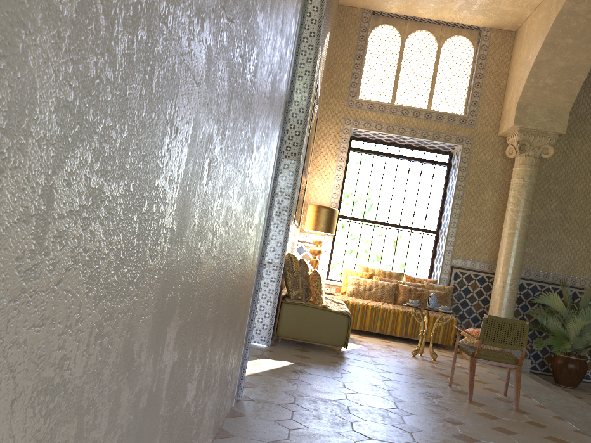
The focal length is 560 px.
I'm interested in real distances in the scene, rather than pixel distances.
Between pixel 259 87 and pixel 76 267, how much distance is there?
8.76 ft

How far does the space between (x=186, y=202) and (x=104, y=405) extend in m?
0.92

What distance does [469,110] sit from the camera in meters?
14.3

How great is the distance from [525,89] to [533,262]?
4.21m

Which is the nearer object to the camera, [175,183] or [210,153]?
[175,183]

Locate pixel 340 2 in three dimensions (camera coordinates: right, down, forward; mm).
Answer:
(1136, -5461, 14479)

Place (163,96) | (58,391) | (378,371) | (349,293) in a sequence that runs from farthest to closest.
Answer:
(349,293) > (378,371) > (163,96) > (58,391)

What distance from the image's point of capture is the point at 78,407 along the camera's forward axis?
1.52 metres

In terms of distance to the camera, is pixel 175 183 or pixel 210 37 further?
pixel 210 37

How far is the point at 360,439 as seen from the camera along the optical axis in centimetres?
505

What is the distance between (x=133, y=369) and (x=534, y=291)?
44.9 ft

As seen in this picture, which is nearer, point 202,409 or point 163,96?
point 163,96

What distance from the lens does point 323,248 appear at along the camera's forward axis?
46.6 ft

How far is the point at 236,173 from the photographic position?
3.50 meters

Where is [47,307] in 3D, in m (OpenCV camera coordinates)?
(-0.56, 0.20, 1.26)

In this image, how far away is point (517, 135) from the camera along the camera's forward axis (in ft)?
43.4

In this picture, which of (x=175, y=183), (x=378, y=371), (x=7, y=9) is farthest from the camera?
(x=378, y=371)

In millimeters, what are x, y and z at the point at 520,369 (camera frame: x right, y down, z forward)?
(3149, 2076, 7731)

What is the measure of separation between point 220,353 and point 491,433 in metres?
3.62

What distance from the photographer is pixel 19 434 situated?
1.21m

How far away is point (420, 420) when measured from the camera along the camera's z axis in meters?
6.07

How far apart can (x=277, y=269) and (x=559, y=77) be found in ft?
26.4

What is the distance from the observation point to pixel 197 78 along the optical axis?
2.24m
